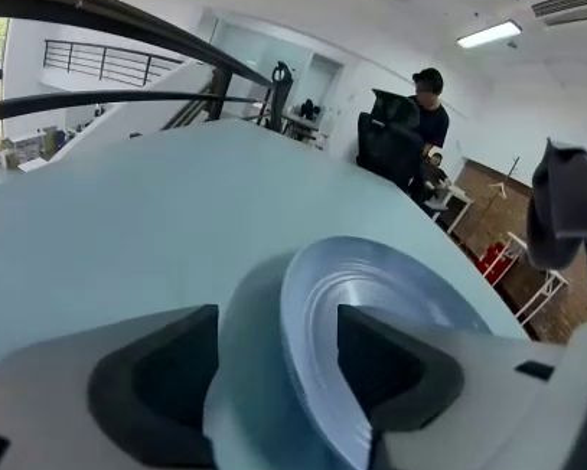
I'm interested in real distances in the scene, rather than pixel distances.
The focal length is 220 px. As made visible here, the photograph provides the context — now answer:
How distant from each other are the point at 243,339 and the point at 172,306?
0.060m

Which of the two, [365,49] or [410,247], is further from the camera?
[365,49]

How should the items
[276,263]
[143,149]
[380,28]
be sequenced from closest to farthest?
1. [276,263]
2. [143,149]
3. [380,28]

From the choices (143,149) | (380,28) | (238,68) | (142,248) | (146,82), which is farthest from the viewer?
(146,82)

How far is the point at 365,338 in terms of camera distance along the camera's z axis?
79 mm

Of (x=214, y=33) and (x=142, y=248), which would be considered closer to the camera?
(x=142, y=248)

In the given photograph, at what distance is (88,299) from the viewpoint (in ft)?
0.398

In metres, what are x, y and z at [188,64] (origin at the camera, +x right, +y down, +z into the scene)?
(-1.491, -2.407, 2.301)

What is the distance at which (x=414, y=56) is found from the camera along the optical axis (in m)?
2.695

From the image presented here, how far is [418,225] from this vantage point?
1.901 feet

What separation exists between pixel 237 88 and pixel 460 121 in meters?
4.335

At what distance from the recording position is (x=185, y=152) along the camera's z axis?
0.374 m

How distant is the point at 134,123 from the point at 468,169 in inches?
206.14

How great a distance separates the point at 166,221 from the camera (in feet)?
0.718

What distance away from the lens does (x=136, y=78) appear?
2996 mm

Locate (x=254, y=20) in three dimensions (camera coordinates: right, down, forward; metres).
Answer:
(-0.697, -4.094, 2.936)

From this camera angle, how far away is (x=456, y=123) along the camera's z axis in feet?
10.529

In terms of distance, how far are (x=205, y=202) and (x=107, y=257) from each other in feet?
0.485

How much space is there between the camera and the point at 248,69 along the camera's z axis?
3.700 ft

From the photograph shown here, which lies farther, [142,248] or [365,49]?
[365,49]

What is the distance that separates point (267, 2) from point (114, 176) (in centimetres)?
429.0

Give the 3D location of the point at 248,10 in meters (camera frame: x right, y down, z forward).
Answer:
(-0.699, -3.723, 2.440)

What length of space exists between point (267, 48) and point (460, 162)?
15.347ft
